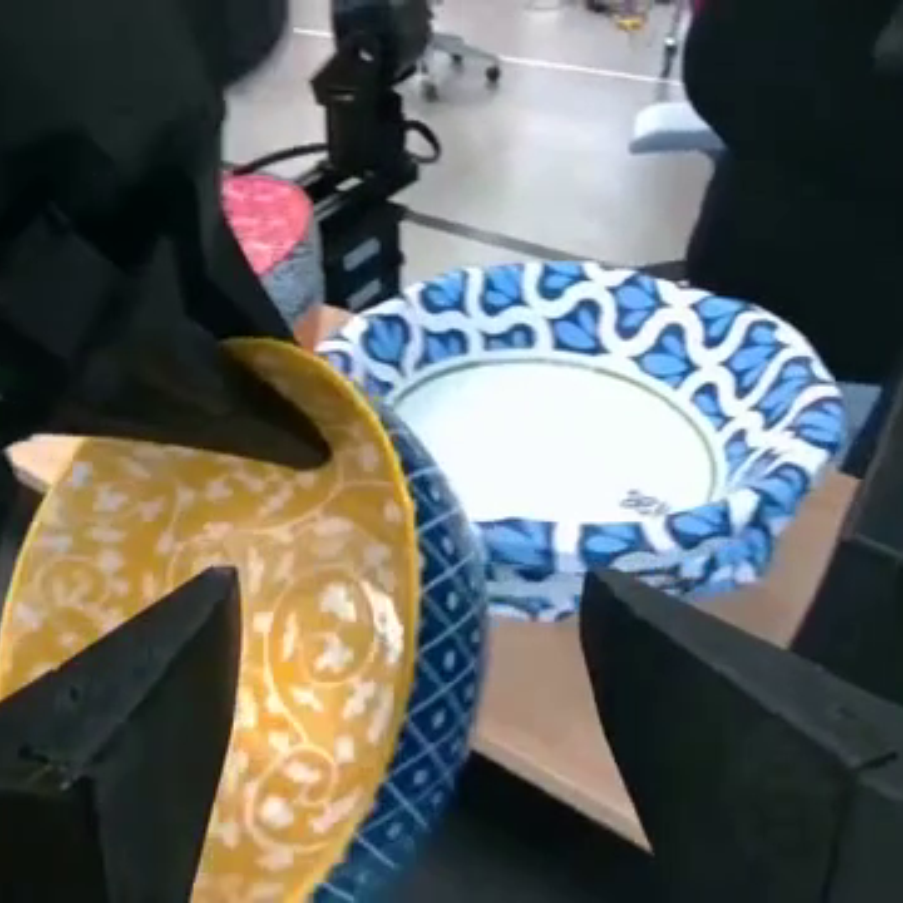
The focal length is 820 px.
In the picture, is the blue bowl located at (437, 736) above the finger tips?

No.

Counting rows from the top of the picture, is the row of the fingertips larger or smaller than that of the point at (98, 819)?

The row number is smaller for the fingertips.

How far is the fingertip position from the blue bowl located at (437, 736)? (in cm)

It's 3.9 centimeters.

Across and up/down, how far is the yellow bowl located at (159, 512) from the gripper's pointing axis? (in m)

Shift 0.056 meters to the left and 0.027 meters down.

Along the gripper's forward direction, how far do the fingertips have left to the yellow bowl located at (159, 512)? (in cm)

Around 9.1 centimeters to go.

